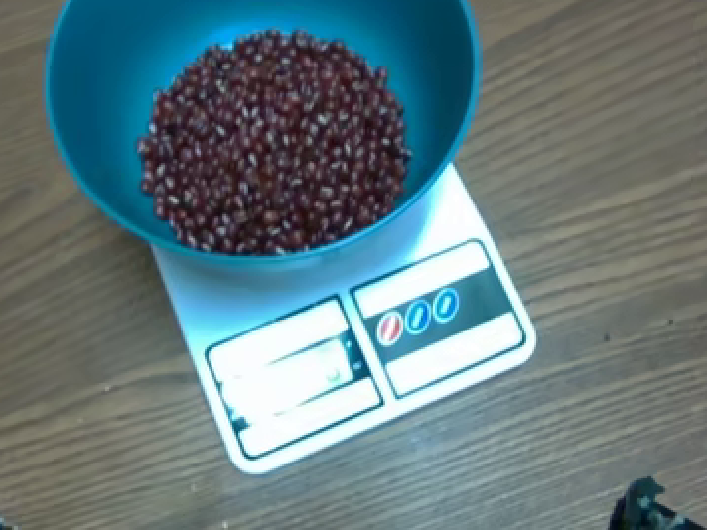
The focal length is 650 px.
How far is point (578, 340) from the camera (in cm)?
31.4
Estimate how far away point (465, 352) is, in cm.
29.9
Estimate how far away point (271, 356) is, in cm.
29.9
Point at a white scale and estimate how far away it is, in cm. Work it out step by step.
Position in the image: (332, 342)
Edges: (196, 366), (497, 253)
Apparent size = √((497 − 196)² + (366 − 253)²) = 322 px
Real size ≈ 15.1 cm
Distance from the camera = focal length × real size / apparent size = 650 × 15.1 / 322 = 30.5 cm
